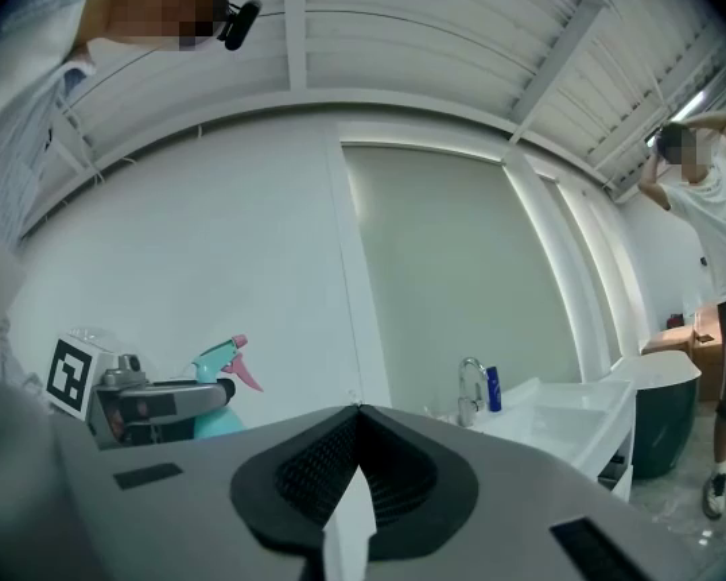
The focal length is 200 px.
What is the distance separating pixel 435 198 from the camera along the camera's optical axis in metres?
1.309

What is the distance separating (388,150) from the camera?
1.446 meters

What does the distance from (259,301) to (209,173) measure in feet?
2.993

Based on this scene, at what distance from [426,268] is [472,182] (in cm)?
102.5

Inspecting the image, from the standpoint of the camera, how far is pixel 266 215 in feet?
2.863

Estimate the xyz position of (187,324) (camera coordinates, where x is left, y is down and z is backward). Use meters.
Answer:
(0.706, 0.125, -0.661)

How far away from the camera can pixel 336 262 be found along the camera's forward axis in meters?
0.830

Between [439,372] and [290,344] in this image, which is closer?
[290,344]

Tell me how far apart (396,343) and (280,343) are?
507mm

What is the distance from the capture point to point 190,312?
2.226ft

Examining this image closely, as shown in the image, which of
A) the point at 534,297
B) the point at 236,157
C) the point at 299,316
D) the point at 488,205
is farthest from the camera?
the point at 488,205

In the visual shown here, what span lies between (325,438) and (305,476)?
16mm

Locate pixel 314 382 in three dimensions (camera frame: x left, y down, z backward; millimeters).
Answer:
(171, 321, -661)

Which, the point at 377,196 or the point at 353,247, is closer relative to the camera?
the point at 353,247

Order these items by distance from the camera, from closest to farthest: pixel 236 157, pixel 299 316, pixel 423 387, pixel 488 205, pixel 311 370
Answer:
pixel 311 370 → pixel 299 316 → pixel 423 387 → pixel 236 157 → pixel 488 205

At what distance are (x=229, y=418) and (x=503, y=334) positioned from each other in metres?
1.283

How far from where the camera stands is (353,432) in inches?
3.38

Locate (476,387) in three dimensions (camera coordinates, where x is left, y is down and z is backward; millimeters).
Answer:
(-451, 378, -693)

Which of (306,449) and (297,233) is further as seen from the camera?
(297,233)

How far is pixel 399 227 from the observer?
1160 mm

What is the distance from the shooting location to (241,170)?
3.163 ft

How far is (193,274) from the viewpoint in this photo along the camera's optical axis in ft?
2.402

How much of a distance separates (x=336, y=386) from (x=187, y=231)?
1.002 metres
